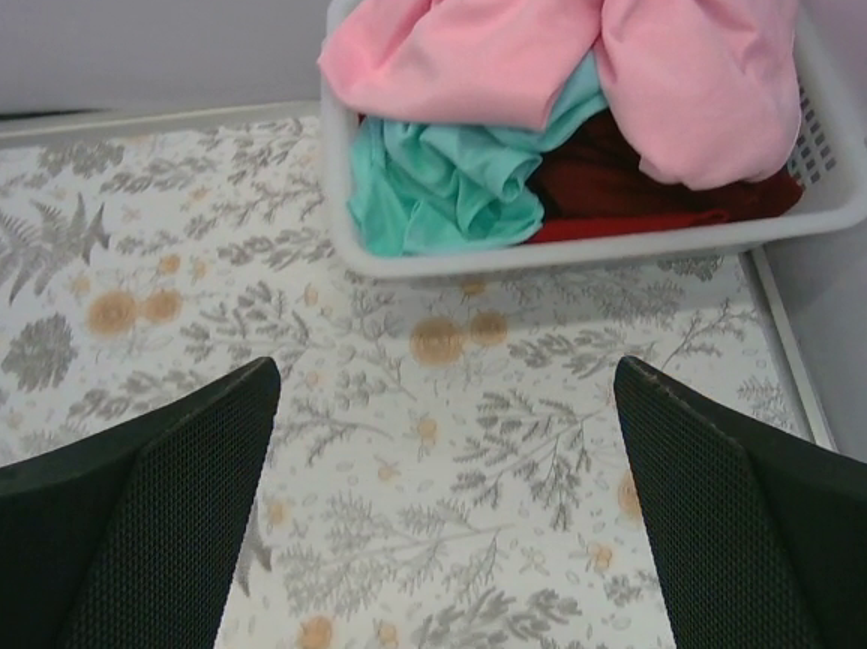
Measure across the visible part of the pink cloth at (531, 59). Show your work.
Actual size ≈ 30.2 cm
Opposite edges: (320, 59), (792, 59)
Size in the image = 792 − 320 = 472 px
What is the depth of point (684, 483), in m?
0.105
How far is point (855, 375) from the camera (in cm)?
40.5
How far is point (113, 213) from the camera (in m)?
0.507
